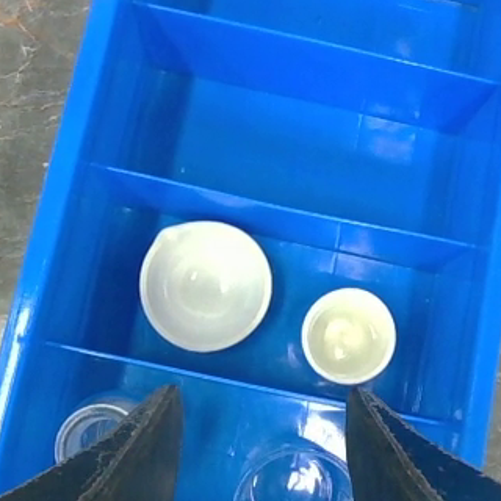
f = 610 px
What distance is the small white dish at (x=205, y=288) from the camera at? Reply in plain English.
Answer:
The depth of the small white dish at (x=205, y=288) is 30.7 centimetres.
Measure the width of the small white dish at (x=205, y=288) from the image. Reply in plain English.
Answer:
The estimated width of the small white dish at (x=205, y=288) is 6.5 centimetres.
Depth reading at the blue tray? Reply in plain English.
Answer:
In camera coordinates, the blue tray has a depth of 33.6 centimetres.
